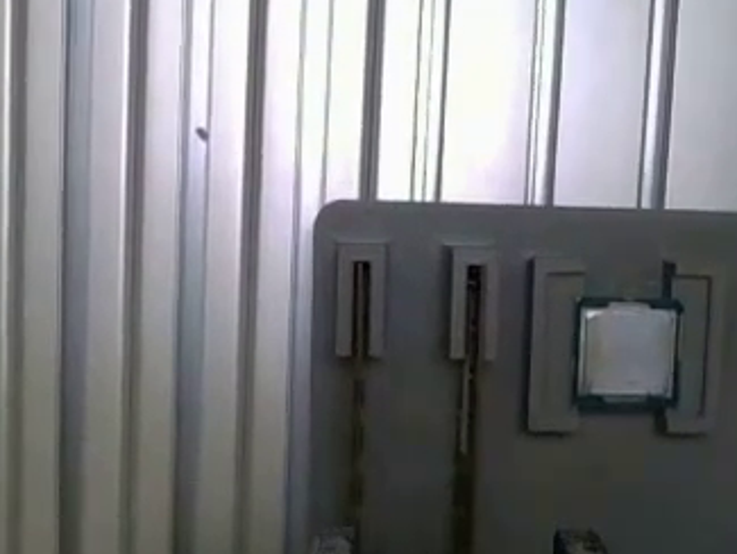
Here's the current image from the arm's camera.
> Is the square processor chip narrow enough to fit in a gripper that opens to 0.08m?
yep
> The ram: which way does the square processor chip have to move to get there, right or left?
left
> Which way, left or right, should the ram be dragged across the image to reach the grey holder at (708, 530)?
right
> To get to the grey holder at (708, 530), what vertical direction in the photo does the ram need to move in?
down
